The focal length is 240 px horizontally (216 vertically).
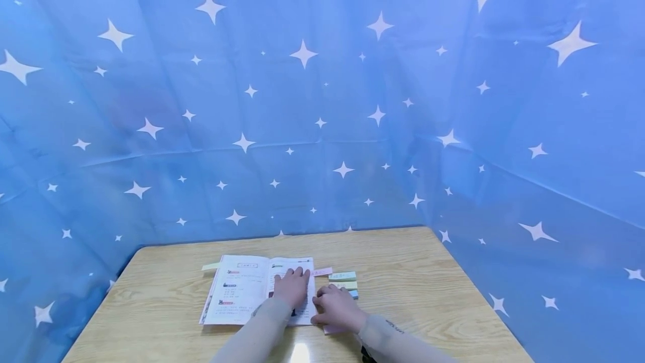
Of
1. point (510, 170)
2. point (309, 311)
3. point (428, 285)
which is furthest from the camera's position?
point (428, 285)

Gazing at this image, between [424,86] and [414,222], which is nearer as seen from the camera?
[424,86]

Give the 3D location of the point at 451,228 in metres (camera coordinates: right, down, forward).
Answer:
(0.423, 0.164, 0.742)

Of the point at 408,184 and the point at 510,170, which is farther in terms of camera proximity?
the point at 408,184

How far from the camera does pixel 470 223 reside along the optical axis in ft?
2.097

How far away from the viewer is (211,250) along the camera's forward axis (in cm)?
76.1

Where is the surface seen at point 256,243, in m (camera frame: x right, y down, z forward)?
(-0.204, 0.235, 0.813)

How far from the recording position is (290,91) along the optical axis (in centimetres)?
60.3

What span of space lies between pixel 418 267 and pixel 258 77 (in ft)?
2.390

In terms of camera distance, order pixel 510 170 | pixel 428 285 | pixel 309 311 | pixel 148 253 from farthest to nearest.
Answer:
pixel 148 253, pixel 428 285, pixel 309 311, pixel 510 170

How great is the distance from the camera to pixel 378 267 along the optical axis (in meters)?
0.701

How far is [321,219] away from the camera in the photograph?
2.620 ft

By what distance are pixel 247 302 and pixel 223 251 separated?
0.228m

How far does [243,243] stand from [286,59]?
2.079 feet

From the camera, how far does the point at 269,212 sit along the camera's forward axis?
781 mm

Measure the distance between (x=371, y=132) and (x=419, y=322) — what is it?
21.52 inches

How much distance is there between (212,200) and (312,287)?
41.5 cm

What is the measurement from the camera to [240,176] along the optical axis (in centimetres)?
71.9

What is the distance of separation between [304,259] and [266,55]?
0.623 meters

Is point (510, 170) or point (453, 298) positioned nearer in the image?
point (510, 170)

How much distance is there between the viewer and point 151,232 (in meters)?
0.749

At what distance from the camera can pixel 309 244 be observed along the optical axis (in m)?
0.802

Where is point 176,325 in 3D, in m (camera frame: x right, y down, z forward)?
(-0.328, 0.376, 0.559)
